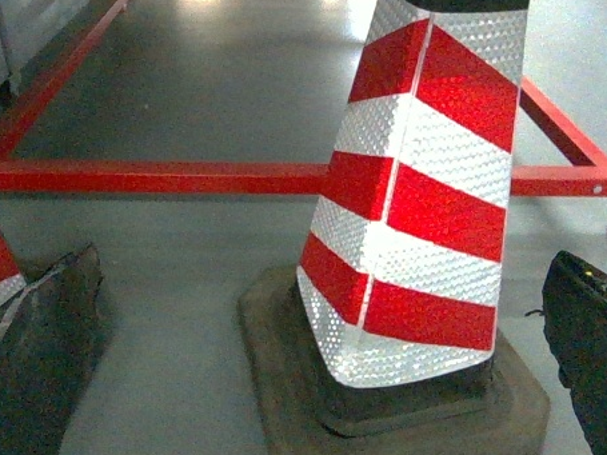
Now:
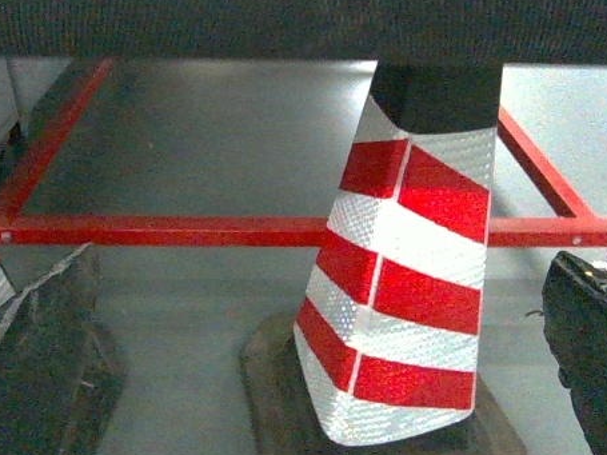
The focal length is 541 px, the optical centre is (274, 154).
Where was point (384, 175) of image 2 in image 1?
[402, 63]
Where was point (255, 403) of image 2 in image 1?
[255, 352]
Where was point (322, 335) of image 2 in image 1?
[328, 267]
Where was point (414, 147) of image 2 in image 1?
[435, 28]
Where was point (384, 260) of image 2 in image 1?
[400, 167]
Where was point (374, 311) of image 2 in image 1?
[388, 227]
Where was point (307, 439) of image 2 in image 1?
[310, 387]
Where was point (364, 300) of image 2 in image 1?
[377, 216]
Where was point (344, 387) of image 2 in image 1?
[354, 320]
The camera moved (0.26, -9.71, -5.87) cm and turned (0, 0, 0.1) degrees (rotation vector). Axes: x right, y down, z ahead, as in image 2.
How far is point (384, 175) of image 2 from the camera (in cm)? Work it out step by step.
Match in image 1: (402, 63)
Lens distortion: small
Corrected for the turn = (402, 63) rotated by (0, 0, -0.1) degrees = (402, 63)
Parallax in y = 63 - 175 = -112 px
Pixels from centre = 63 - 154 = -91 px
Depth = (focal length * move down - pixels from centre * move ahead) / parallax = (541 * (-9.71) - (-91) * (-5.87)) / (-112) = (-5253.11 - 534.17) / (-112) = -5787.28 / (-112) = 51.7 cm
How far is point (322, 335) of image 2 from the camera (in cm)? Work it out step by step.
Match in image 1: (328, 267)
Lens distortion: small
Corrected for the turn = (328, 267) rotated by (0, 0, -0.1) degrees = (328, 267)
Parallax in y = 267 - 335 = -68 px
Pixels from centre = 267 - 154 = 113 px
Depth = (focal length * move down - pixels from centre * move ahead) / parallax = (541 * (-9.71) - 113 * (-5.87)) / (-68) = (-5253.11 - (-663.31)) / (-68) = -4589.8 / (-68) = 67.5 cm
